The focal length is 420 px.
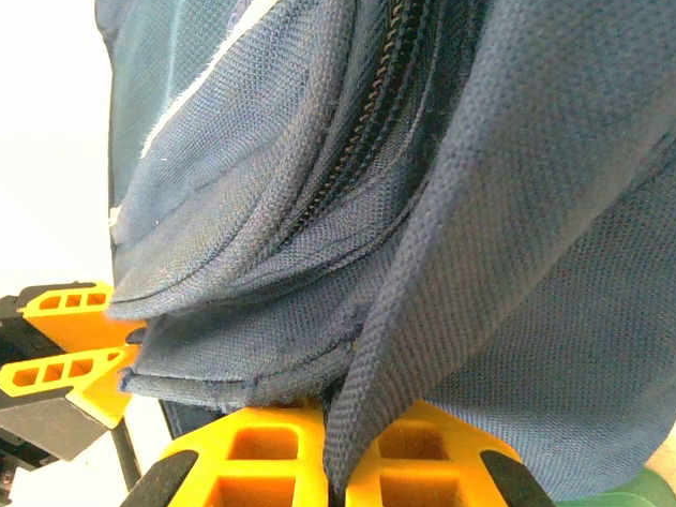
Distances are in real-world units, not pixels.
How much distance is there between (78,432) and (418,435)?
0.20m

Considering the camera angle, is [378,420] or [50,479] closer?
[378,420]

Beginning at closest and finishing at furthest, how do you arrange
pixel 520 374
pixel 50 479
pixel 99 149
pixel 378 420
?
pixel 378 420
pixel 520 374
pixel 99 149
pixel 50 479

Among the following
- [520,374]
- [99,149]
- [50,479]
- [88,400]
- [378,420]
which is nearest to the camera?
[378,420]

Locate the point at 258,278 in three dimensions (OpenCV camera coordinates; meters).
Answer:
(-0.017, 0.005, 0.091)

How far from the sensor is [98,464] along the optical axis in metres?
0.65

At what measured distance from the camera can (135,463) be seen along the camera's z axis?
50.0cm

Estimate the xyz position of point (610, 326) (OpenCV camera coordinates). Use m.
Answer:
(0.065, 0.017, 0.101)

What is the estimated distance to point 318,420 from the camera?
0.07 metres

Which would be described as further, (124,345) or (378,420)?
(124,345)

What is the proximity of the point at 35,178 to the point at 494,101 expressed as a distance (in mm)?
727

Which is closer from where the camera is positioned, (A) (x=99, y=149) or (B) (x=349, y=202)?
(B) (x=349, y=202)

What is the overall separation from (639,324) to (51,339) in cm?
27.4

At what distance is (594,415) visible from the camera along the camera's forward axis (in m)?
0.11

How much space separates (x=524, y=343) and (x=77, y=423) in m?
0.21

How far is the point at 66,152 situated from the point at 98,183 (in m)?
0.15

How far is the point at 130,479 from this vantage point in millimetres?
495

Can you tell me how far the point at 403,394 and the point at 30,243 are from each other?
71.5 centimetres

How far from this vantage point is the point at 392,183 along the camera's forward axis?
3.17 inches

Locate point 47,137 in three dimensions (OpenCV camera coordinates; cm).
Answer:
(-42.7, -17.0, 61.2)

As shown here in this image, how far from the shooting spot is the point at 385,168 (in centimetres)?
8.1

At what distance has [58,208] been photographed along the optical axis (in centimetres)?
63.1

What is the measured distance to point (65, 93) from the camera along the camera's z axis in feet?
1.82
